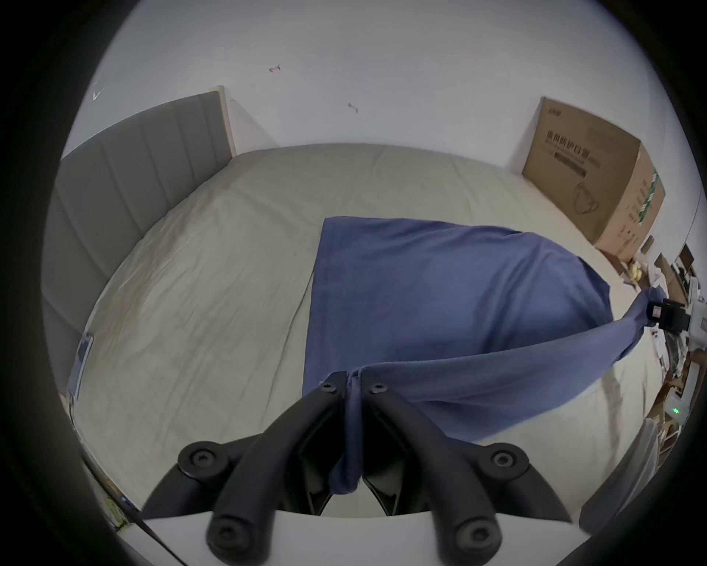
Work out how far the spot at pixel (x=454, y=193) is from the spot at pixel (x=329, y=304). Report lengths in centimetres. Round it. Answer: 45 cm
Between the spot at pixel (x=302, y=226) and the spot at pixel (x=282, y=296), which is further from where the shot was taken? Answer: the spot at pixel (x=302, y=226)
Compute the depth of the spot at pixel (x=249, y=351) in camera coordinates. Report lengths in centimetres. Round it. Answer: 21 cm
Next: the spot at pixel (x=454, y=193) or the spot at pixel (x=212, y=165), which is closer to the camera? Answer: the spot at pixel (x=454, y=193)
